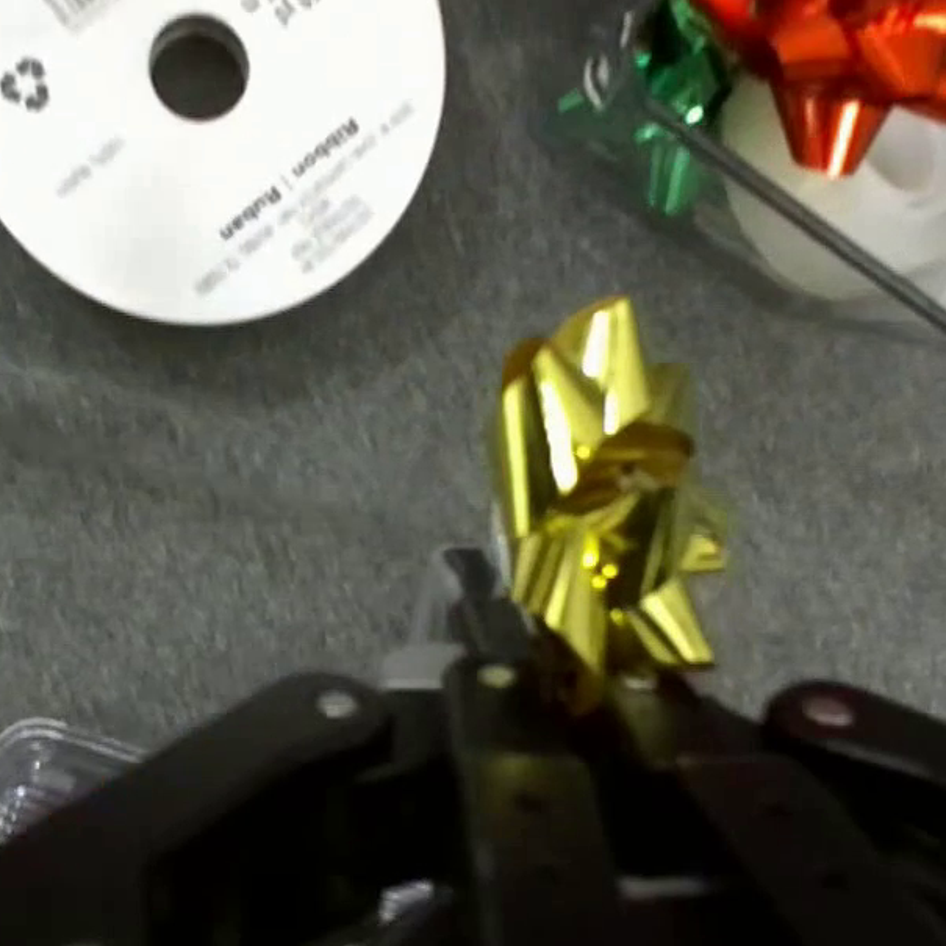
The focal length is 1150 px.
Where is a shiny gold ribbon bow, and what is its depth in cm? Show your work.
Pixel: (610, 526)
Edges: (501, 529), (690, 481)
Apparent span = √((690 − 501)² + (529 − 481)²) = 195 px
Real span ≈ 2.3 cm
Distance = focal length × real span ÷ apparent span = 1150 × 2.3 ÷ 195 = 13.6 cm
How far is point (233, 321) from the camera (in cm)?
24.0
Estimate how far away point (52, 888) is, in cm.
9.2
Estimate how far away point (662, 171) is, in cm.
22.6
